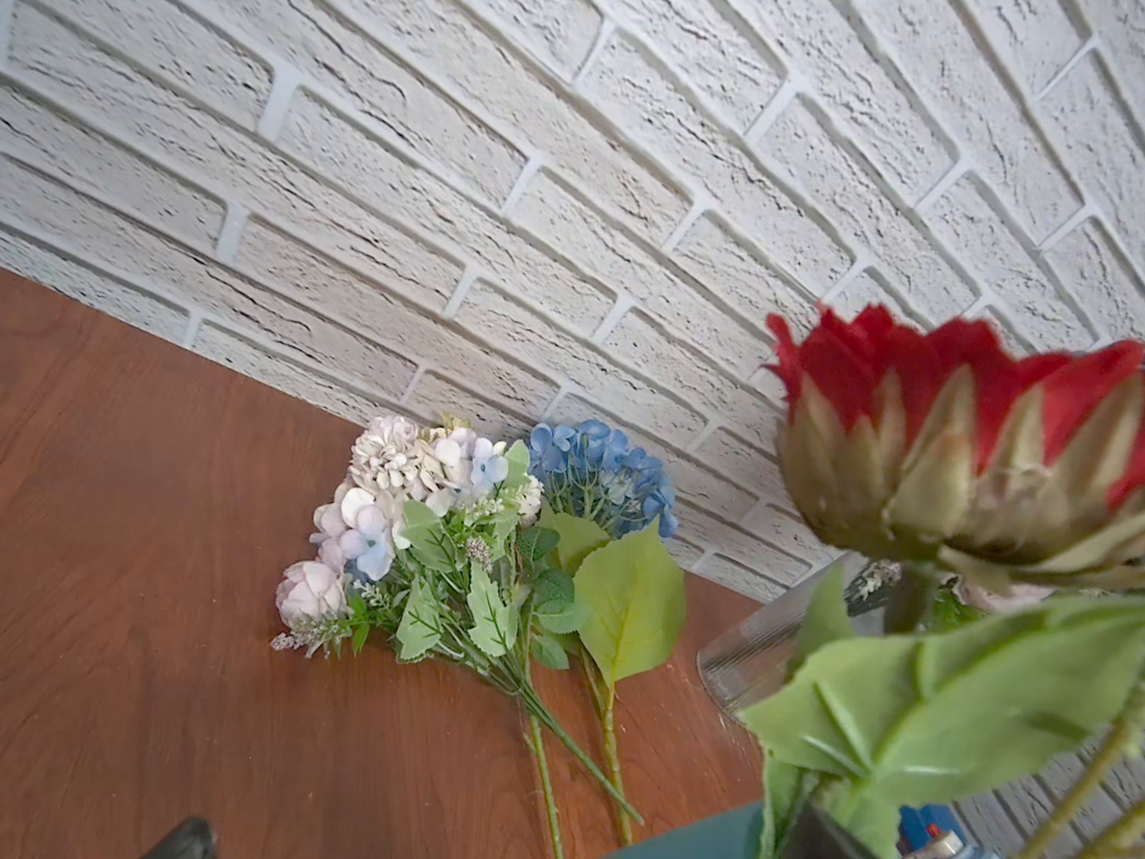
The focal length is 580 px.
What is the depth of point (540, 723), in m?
0.42
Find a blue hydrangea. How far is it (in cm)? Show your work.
Pixel: (603, 478)
Opposite edges: (528, 443), (674, 510)
Span in pixels = √((674 - 528)² + (510 - 443)²) = 161 px
True span ≈ 14.8 cm
Depth = focal length · true span / span in pixels = 580 · 14.8 / 161 = 53.3 cm
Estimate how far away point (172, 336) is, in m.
0.48
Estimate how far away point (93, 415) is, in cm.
37.4
